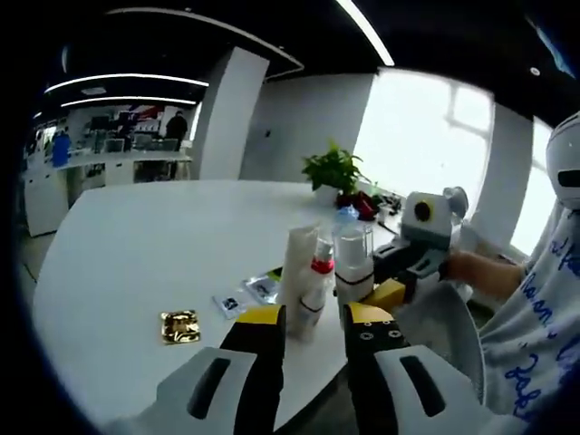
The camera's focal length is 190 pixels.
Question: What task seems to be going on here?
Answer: Grippers seem to be handling the bottles and other small items on the table.

Question: The gold packet at column 179, row 326 further away than the surface at column 228, row 258? (Y/N)
Answer: N.

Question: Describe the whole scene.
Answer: A gripper with black and yellow fingers reaches over a white table that holds bottles, small packets and a potted green plant. On the right, a person in a light top with blue writing is next to another gripper-like device. Behind the table is a bright indoor room with large windows, a pillar and a dark ceiling with strip lights.

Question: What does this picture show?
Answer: It shows a wide-angle view of a gripper at a white table with bottles, small packets and a plant, with a person at the right.

Question: Need to know the nearer one: the surface at column 324, row 356 or the green plant at column 333, row 169.
Answer: The surface at column 324, row 356.

